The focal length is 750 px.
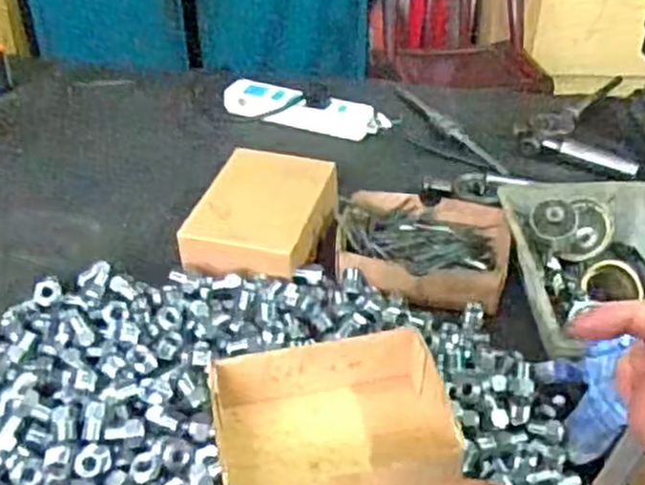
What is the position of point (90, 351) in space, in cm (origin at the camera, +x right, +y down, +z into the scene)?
(-20.0, 9.5, 66.4)

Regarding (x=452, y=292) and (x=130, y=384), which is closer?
(x=130, y=384)

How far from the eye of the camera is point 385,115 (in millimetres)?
1027

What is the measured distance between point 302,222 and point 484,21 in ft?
5.720

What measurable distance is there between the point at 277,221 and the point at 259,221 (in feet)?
0.059

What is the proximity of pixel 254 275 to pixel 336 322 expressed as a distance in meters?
0.104

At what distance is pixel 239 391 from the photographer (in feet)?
1.760

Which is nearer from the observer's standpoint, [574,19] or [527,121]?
[527,121]

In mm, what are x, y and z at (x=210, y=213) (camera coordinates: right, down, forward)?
(-112, -29, 767)

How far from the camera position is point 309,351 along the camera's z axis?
55.4cm

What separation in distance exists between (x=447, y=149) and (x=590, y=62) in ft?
4.737

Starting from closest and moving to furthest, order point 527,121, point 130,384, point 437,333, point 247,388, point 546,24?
point 247,388, point 130,384, point 437,333, point 527,121, point 546,24

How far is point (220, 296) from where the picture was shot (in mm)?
715

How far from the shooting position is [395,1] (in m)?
1.959

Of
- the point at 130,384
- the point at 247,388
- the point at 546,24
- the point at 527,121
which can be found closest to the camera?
the point at 247,388

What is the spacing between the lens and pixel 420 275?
724 millimetres

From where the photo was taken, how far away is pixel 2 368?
0.645m

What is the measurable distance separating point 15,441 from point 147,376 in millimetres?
106

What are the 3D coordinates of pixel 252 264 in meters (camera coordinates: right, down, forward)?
(-0.068, 0.022, 0.741)

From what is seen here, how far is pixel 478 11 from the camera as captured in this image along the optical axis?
90.31 inches

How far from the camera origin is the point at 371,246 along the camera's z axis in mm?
765

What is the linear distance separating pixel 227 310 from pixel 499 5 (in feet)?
6.070

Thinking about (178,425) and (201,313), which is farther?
(201,313)
